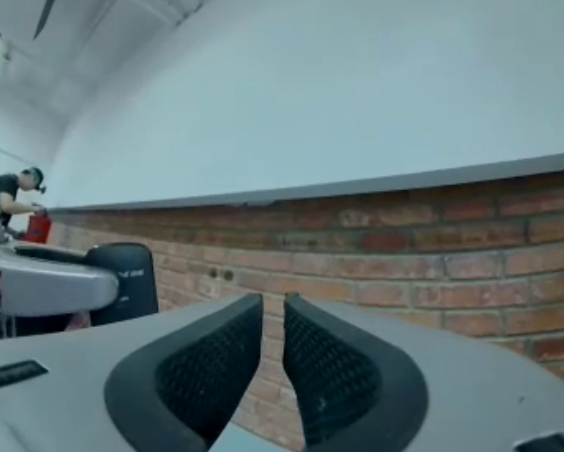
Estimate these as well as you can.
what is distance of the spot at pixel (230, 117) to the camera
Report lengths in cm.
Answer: 74.1 centimeters
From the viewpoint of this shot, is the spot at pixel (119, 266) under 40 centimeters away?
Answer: yes
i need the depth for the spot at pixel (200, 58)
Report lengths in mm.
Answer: 989 millimeters
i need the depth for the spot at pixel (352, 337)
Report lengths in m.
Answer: 0.083 meters
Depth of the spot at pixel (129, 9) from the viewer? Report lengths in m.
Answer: 1.473 meters
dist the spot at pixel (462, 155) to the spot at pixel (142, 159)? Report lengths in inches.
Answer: 47.3 inches
